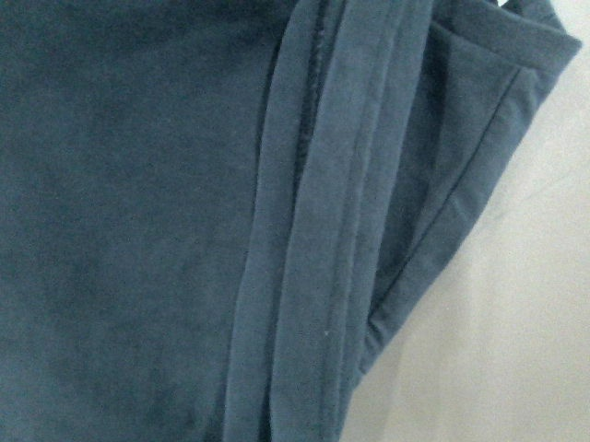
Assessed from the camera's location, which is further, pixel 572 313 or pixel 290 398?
pixel 572 313

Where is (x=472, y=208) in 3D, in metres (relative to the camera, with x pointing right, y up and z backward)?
(0.064, 0.004, -0.155)

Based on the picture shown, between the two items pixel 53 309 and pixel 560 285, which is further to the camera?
pixel 560 285

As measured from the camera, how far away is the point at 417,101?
0.519ft

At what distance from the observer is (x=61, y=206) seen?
0.137m

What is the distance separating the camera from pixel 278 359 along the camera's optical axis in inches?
5.67

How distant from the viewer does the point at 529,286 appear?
16.4 cm

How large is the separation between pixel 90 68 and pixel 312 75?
73 millimetres

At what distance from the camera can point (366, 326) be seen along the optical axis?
152mm

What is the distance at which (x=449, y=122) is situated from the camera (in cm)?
15.7

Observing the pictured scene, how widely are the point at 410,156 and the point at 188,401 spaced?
4.59 inches

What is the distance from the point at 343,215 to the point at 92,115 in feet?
0.293

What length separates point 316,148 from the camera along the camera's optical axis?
0.490 ft

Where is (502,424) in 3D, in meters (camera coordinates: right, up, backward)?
(0.078, -0.077, -0.159)

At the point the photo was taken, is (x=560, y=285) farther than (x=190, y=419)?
Yes

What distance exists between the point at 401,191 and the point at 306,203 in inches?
1.42

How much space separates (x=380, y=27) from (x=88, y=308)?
139 mm

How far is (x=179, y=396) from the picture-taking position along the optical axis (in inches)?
5.63

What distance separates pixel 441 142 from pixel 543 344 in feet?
0.287

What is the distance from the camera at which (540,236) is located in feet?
0.546

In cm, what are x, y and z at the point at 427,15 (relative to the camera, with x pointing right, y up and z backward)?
(4.8, 7.5, -15.6)
